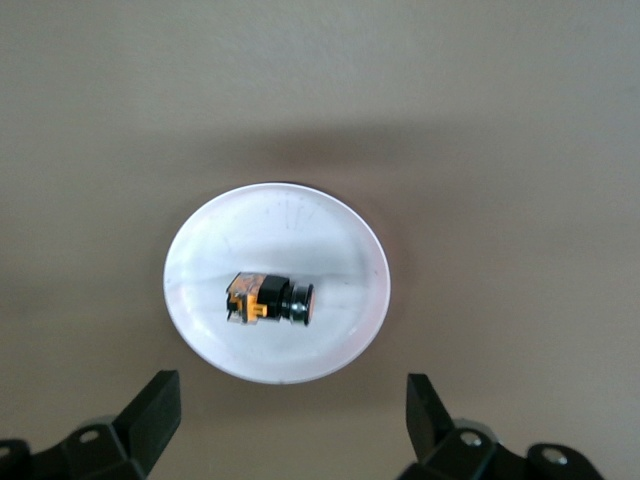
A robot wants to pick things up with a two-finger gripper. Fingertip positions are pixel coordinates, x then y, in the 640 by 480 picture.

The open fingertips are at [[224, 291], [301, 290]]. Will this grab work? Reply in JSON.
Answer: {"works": false, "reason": "finger_hits_object"}

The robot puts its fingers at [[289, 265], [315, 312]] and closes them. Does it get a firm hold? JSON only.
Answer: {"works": true}

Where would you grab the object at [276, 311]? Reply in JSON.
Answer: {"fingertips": [[221, 295], [323, 289]]}

